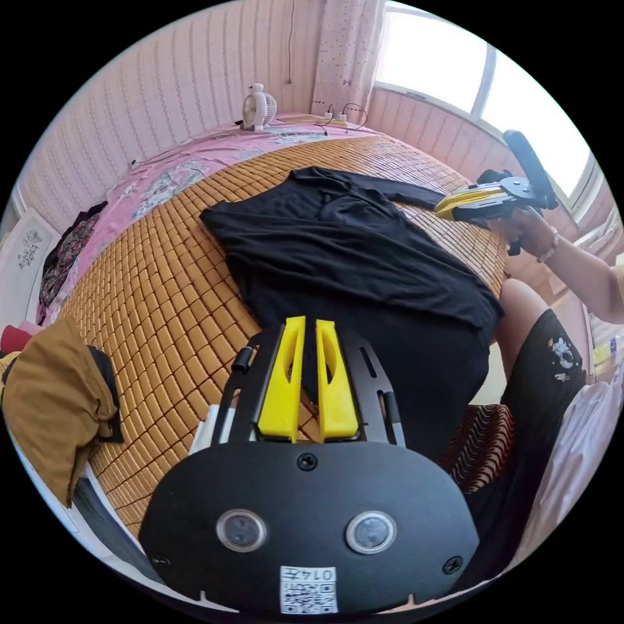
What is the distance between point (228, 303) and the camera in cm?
22.9

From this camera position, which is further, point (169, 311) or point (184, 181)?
point (184, 181)

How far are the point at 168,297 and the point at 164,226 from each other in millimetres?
218

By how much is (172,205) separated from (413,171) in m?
0.754

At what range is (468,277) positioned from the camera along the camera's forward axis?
0.261m

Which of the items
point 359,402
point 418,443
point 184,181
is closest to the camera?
point 359,402

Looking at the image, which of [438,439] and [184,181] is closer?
[438,439]

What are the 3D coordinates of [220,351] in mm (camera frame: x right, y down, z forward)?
(-115, 40, 201)

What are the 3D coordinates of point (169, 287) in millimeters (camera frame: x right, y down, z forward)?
(-231, -48, 233)

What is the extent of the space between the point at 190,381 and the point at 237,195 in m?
0.379

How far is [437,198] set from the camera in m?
0.380

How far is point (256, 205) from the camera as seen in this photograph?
30.6 cm

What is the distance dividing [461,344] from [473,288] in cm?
12.4

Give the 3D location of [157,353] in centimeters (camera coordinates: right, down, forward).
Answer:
(-21.6, 4.8, 19.2)

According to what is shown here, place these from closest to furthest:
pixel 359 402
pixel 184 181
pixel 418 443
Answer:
pixel 359 402
pixel 418 443
pixel 184 181

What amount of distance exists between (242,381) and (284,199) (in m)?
0.355

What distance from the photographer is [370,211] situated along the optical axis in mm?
290

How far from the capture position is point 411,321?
0.736 feet

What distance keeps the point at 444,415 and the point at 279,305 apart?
25.2cm

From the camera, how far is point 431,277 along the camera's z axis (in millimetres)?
254

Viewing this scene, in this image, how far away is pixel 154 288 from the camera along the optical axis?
0.229 meters

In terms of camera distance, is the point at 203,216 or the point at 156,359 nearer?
the point at 156,359

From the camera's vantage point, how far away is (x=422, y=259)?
0.872ft
